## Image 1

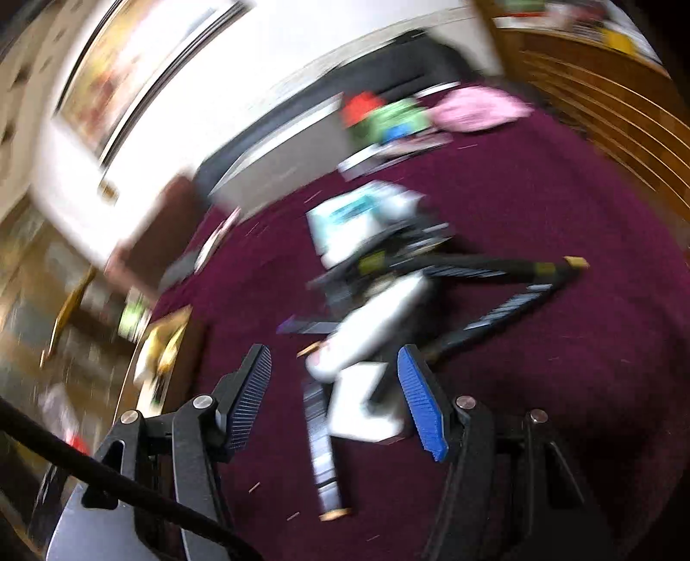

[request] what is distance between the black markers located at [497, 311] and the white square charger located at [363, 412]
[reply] Somewhere around 11.9 cm.
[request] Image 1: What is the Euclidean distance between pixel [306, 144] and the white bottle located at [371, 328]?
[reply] It's about 35.4 cm.
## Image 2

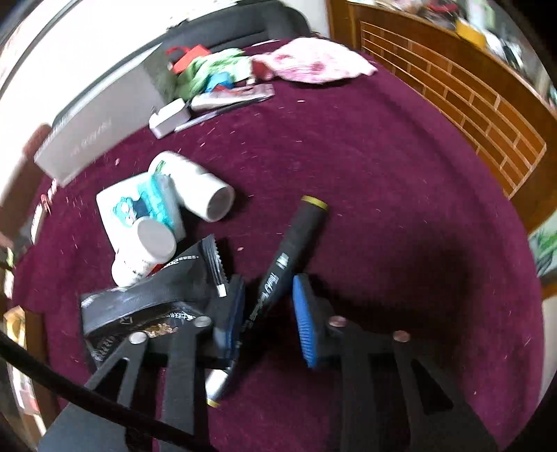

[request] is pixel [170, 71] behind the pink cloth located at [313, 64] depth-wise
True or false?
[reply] True.
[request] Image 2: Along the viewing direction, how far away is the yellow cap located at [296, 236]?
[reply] The depth is 13.0 cm.
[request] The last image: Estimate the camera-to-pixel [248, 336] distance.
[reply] Maybe 11.4 cm.
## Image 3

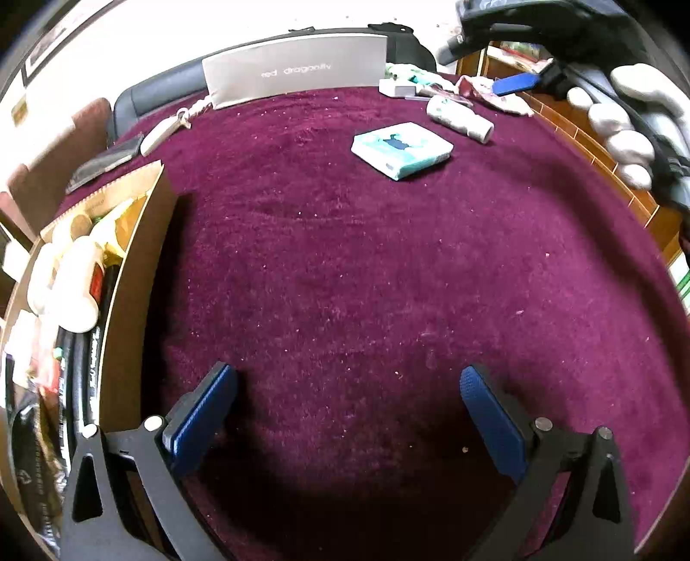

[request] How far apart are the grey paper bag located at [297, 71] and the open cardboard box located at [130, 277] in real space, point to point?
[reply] They're about 38.4 cm apart.
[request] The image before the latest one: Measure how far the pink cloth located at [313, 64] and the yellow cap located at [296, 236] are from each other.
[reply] approx 21.9 cm
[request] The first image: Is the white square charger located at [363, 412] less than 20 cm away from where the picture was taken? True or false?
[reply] True.
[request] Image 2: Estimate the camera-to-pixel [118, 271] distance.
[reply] Close to 12.3 cm.
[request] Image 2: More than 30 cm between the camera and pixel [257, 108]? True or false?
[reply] False.
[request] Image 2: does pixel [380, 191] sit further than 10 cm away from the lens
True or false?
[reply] True.
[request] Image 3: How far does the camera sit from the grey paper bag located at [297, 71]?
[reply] I'd say 29.9 cm.
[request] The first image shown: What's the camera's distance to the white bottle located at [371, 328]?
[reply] Estimated at 18.4 cm.
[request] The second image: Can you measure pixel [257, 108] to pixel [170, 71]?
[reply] Best guess: 24.0 cm.
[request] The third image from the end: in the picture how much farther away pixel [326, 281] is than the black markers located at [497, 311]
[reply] Something like 7.2 cm.
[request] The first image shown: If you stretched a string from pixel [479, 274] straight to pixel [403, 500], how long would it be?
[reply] About 17.3 cm, straight-line.
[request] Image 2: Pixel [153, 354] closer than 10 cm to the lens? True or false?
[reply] True.
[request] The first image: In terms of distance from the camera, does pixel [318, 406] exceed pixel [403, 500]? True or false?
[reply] True.
